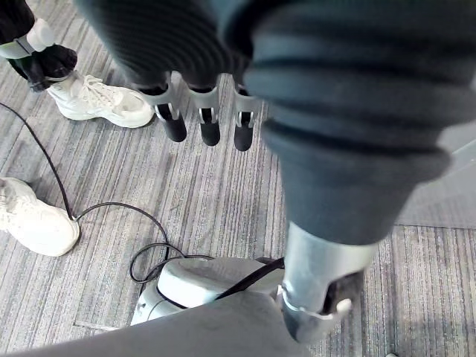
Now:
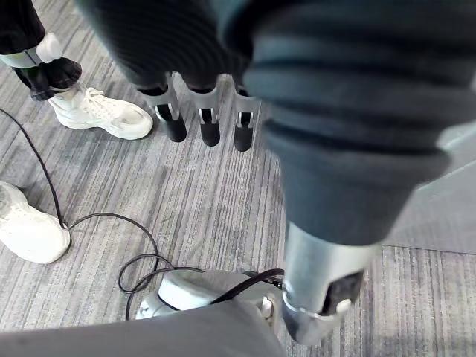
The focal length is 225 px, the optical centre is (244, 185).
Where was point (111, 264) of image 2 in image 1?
[122, 254]
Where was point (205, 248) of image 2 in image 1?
[215, 235]
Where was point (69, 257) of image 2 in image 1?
[80, 249]
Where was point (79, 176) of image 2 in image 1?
[85, 168]
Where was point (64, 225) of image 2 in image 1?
[72, 217]
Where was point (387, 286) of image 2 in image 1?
[410, 268]
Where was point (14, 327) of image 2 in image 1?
[31, 320]
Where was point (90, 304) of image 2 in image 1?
[103, 295]
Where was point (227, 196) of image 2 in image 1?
[235, 181]
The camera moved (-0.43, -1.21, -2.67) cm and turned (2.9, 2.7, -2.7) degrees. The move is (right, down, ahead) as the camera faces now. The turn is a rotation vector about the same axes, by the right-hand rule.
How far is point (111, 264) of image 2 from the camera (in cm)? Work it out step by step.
Match in image 1: (122, 254)
Lens distortion: small
With the camera's turn undone = (122, 254) rotated by (-2.9, -2.7, 2.7) degrees = (102, 262)
Disparity in x = 102 − 111 = -9 px, too small to triangulate
Estimated depth ≈ 50.3 cm
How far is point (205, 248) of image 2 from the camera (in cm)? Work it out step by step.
Match in image 1: (215, 235)
Lens distortion: small
With the camera's turn undone = (215, 235) rotated by (-2.9, -2.7, 2.7) degrees = (201, 246)
Disparity in x = 201 − 205 = -4 px, too small to triangulate
Estimated depth ≈ 51.5 cm
